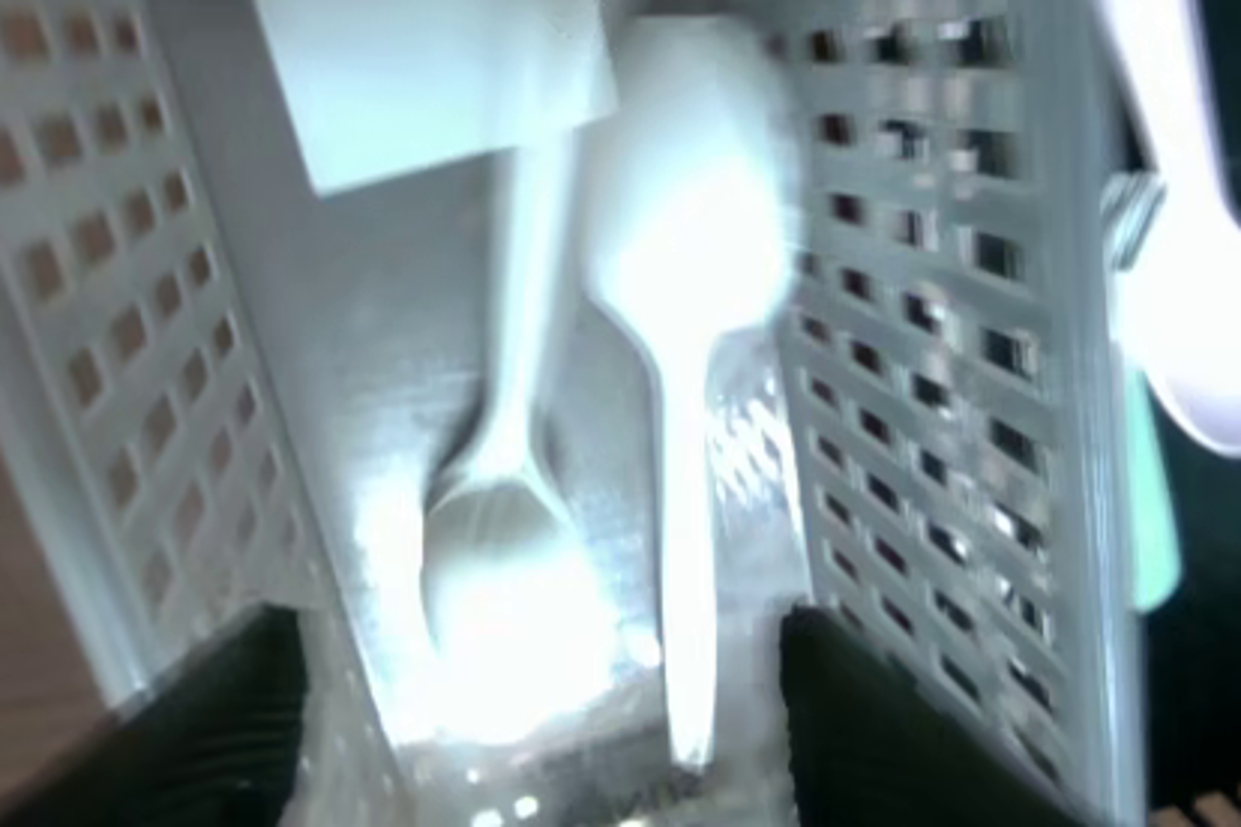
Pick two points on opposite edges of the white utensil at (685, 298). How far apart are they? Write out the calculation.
Real size ≈ 15.4 cm
Opposite edges: (667, 704), (698, 19)
Size in the image = √((698 − 667)² + (704 − 19)²) = 686 px
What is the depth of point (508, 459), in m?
0.206
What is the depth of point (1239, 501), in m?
0.223
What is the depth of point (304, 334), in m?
0.194
